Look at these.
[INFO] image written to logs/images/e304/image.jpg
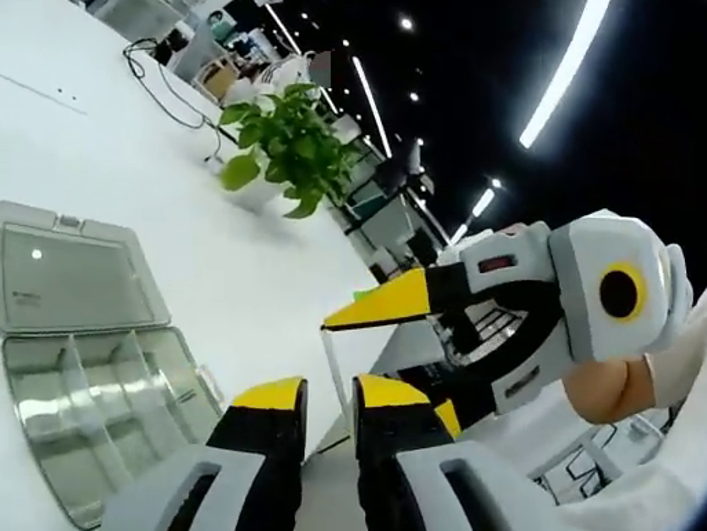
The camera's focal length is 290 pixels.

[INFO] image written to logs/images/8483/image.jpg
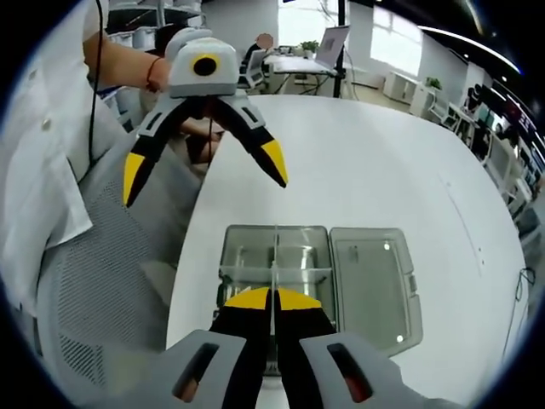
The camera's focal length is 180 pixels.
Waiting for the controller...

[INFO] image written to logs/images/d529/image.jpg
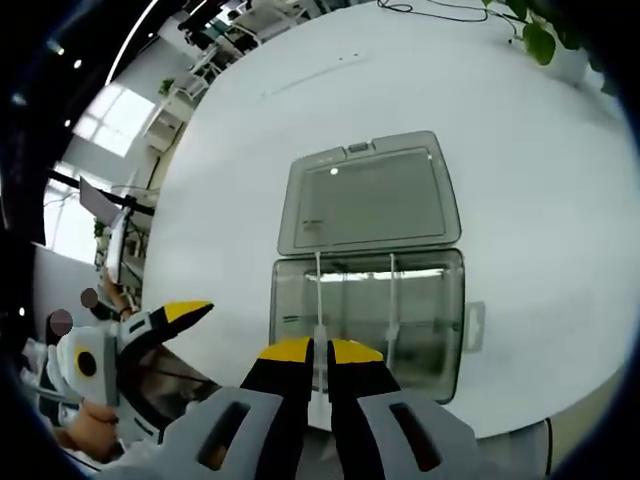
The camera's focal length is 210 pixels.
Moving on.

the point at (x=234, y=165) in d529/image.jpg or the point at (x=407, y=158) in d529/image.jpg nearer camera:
point at (x=407, y=158) in d529/image.jpg
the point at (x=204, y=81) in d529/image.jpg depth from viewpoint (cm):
203.2
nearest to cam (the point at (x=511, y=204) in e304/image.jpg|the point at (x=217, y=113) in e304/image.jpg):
point at (x=217, y=113) in e304/image.jpg
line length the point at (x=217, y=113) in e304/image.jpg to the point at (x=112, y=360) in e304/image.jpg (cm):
107.3
